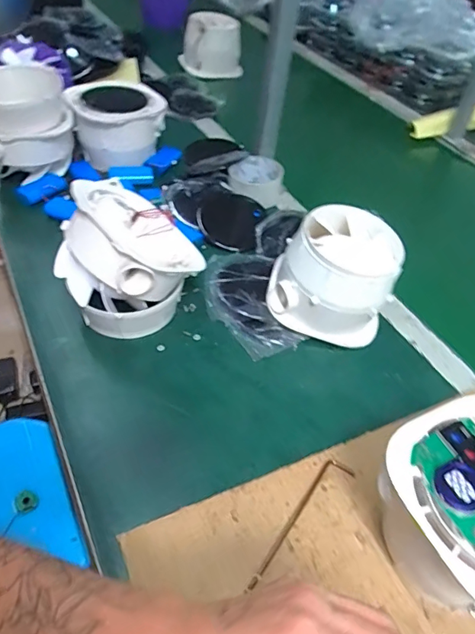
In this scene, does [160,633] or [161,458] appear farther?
[161,458]

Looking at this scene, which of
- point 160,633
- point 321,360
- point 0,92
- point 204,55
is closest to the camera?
point 160,633

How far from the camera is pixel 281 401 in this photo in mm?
499

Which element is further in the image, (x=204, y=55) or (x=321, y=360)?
(x=204, y=55)

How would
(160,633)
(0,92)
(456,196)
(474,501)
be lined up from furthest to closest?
(456,196) → (0,92) → (474,501) → (160,633)

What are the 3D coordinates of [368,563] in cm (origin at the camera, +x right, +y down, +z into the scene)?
(10.6, 20.0, 38.2)

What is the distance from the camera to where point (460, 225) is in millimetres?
1049

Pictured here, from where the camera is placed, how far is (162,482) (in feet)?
1.528

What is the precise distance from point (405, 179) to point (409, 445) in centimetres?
86.5

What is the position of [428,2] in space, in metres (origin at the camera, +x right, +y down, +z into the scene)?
(0.427, -0.702, 1.051)

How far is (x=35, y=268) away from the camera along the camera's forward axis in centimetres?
58.7

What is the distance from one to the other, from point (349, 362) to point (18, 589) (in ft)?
1.258

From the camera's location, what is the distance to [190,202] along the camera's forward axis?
0.731 m

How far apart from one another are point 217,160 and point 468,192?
1.863ft

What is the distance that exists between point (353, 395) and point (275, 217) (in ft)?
0.978

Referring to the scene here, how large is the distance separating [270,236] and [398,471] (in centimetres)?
40.0

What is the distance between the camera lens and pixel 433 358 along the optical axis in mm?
554

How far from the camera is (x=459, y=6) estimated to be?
1221mm

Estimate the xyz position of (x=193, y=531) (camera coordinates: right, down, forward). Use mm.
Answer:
(-36, 177, 387)

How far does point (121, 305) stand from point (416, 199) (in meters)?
0.819

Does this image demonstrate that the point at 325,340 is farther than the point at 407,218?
No

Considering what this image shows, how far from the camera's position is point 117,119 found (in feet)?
2.413

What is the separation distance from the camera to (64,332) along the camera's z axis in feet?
1.732
